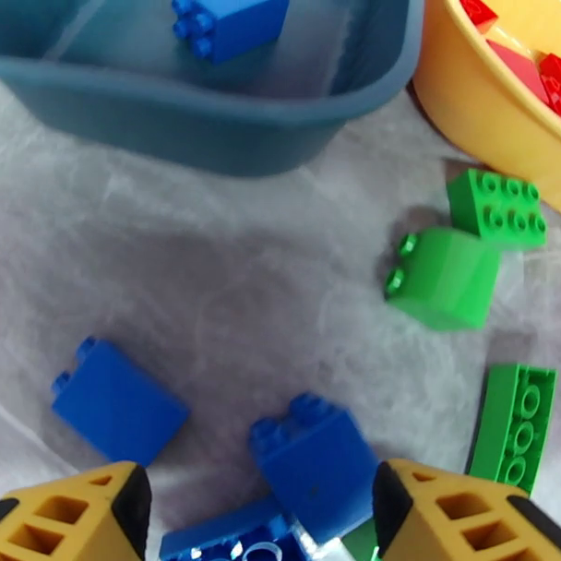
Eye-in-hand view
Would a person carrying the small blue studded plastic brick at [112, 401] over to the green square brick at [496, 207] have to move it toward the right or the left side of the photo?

Right

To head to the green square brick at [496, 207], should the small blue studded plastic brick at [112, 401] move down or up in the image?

Up

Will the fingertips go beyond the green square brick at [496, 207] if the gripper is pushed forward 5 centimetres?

No

